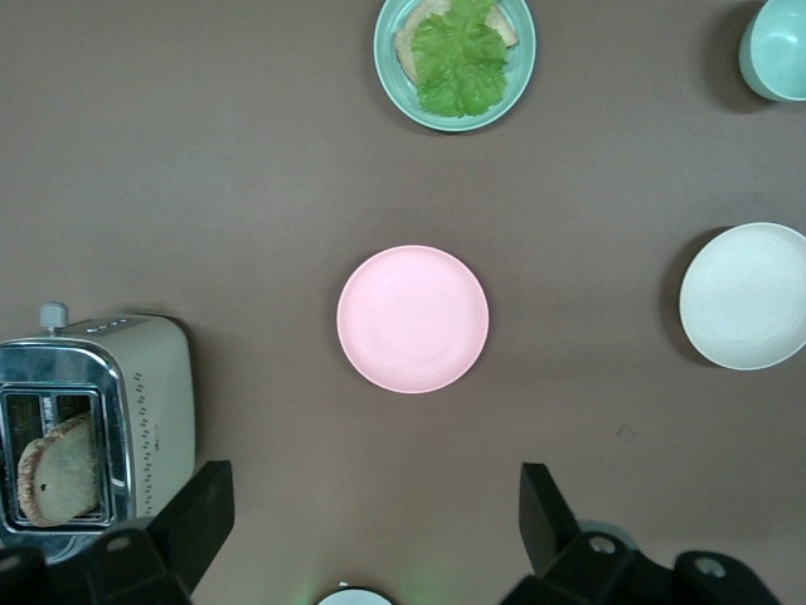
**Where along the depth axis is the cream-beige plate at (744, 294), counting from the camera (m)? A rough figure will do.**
Close to 0.65 m.

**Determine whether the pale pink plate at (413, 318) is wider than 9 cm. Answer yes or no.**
Yes.

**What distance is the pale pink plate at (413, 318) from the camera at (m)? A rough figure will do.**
0.66 m from the camera.

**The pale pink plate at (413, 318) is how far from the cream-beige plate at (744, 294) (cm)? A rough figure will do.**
About 45 cm.

